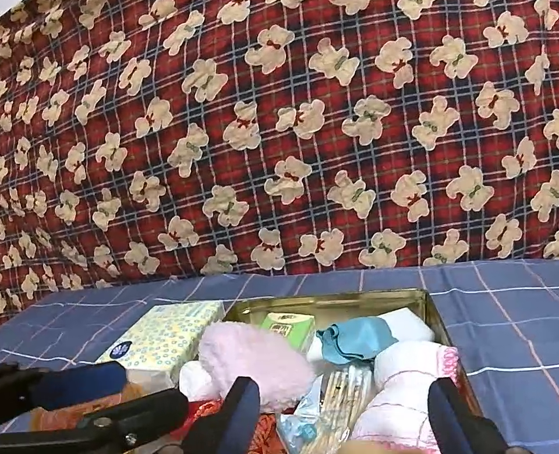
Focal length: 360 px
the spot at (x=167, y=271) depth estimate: 63.2 cm
